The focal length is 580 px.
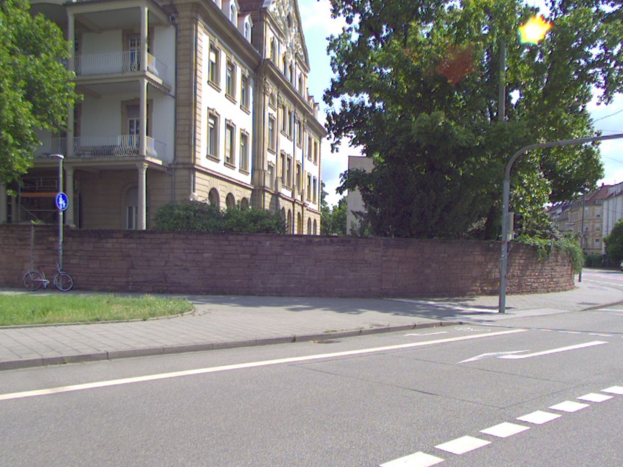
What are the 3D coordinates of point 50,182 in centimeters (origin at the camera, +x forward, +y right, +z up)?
(3457, -1592, 303)

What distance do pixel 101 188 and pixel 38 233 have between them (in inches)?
550

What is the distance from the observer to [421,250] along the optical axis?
23566 millimetres

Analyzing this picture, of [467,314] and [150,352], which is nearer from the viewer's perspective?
[150,352]

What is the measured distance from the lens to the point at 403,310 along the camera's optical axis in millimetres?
17950

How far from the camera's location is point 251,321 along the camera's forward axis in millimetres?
13140

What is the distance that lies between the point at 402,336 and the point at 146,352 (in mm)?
5681

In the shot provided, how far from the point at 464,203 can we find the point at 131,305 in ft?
42.9

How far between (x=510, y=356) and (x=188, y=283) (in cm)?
1340

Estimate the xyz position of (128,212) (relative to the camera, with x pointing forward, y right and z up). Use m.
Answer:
(34.07, -10.92, 1.21)

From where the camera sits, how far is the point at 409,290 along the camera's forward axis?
23.4 m

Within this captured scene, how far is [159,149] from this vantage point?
33.1 m

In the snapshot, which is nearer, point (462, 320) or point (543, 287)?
point (462, 320)

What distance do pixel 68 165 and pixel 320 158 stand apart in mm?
40723

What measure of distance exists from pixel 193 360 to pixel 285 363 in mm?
1451

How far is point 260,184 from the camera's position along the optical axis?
4377cm

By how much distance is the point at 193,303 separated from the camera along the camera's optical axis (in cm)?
1682

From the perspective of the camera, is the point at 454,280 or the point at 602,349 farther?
the point at 454,280

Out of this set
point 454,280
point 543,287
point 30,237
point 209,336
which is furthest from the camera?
point 543,287

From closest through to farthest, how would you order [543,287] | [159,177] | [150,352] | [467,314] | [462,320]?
[150,352], [462,320], [467,314], [543,287], [159,177]

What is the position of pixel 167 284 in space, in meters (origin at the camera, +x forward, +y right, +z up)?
(20.56, -5.22, -1.78)

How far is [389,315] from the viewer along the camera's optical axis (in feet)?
51.3

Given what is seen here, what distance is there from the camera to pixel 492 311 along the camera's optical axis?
1874 cm
